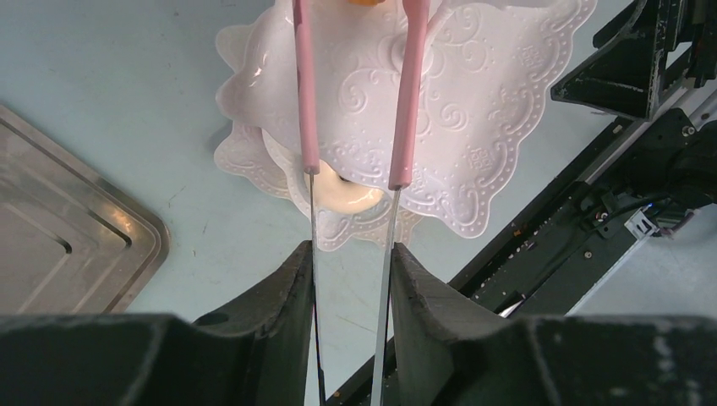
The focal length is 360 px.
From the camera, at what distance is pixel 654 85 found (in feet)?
0.813

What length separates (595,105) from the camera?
28.8 centimetres

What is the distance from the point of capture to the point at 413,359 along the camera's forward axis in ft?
0.298

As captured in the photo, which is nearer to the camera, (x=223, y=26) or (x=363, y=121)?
(x=363, y=121)

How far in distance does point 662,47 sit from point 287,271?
0.278 m

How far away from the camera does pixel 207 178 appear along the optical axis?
0.421 m

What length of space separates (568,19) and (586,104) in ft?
0.405

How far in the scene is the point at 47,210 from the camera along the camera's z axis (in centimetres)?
39.8

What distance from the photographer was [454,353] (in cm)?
5.2

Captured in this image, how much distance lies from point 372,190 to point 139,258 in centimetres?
30.0

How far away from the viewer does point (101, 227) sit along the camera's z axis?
40.8 centimetres

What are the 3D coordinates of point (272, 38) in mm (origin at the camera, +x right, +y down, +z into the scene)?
(-42, -78, 171)

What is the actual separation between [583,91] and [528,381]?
1.049 ft

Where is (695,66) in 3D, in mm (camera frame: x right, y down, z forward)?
(236, -97, 255)

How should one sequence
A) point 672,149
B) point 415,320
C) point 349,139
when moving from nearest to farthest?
point 415,320 < point 349,139 < point 672,149

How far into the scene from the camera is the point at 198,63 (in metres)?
0.410

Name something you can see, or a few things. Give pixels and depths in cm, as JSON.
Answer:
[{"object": "top tier", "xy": [473, 101], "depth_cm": 19.6}]

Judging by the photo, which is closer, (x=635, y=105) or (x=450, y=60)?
(x=450, y=60)
